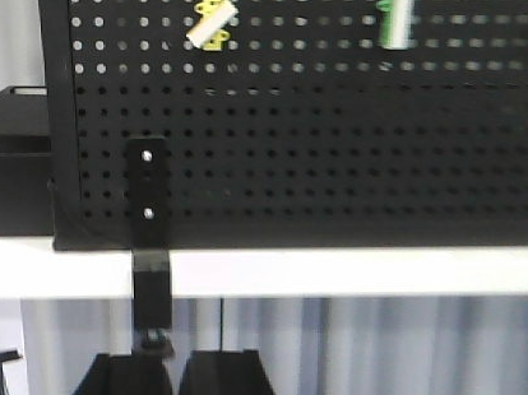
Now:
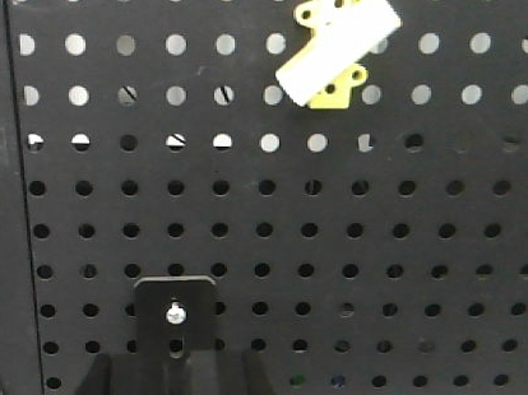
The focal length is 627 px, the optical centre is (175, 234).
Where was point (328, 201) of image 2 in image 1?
[217, 97]
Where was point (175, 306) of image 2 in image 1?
[146, 152]
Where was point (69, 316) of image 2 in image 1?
[94, 157]
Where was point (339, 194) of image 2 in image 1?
[222, 93]
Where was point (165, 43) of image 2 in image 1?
[139, 21]
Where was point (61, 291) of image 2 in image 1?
[91, 144]
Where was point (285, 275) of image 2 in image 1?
[199, 136]
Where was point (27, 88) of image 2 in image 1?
[76, 42]
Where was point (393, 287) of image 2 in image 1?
[251, 141]
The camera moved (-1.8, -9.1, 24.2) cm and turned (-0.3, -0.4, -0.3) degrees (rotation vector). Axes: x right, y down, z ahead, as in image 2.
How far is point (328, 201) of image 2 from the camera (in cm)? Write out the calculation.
In image 1: (217, 97)
Lens distortion: small
Corrected for the turn = (217, 97) rotated by (0.3, 0.4, 0.3) degrees = (222, 94)
Shift in y = 94 − 201 = -107 px
Pixels from centre = 94 − 234 = -140 px
Depth = (focal length × move down − pixels from centre × move ahead) ÷ shift = (627 × (-9.1) − (-140) × 24.2) ÷ (-107) = (-5705.7 − (-3388)) ÷ (-107) = -2317.7 ÷ (-107) = 21.7 cm
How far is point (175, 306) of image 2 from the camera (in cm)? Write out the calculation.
In image 1: (146, 152)
Lens distortion: small
Corrected for the turn = (146, 152) rotated by (0.3, 0.4, 0.3) degrees = (151, 149)
Shift in y = 149 − 306 = -157 px
Pixels from centre = 149 − 234 = -85 px
Depth = (focal length × move down − pixels from centre × move ahead) ÷ shift = (627 × (-9.1) − (-85) × 24.2) ÷ (-157) = (-5705.7 − (-2057)) ÷ (-157) = -3648.7 ÷ (-157) = 23.2 cm
